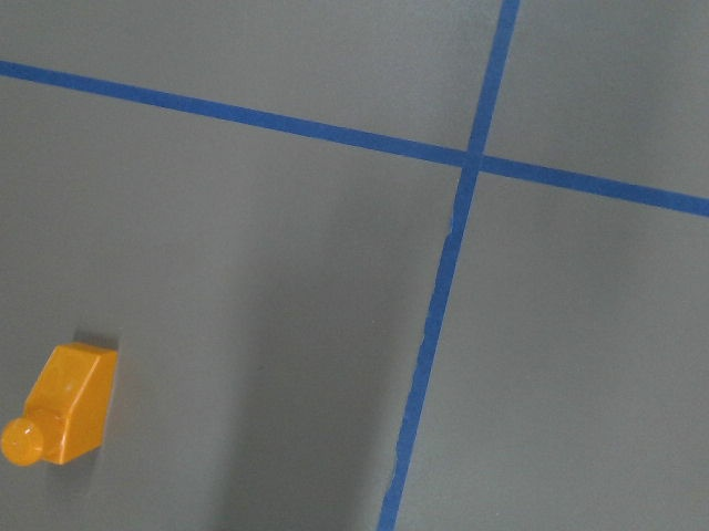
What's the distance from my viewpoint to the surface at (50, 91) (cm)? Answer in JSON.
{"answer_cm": 34.5}
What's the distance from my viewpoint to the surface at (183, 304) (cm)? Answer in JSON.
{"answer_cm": 32.9}
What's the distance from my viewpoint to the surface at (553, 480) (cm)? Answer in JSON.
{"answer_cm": 29.8}
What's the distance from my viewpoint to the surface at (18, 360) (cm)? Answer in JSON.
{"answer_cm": 34.3}
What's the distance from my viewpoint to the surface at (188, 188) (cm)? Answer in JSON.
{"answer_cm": 33.0}
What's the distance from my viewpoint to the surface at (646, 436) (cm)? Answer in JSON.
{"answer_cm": 29.2}
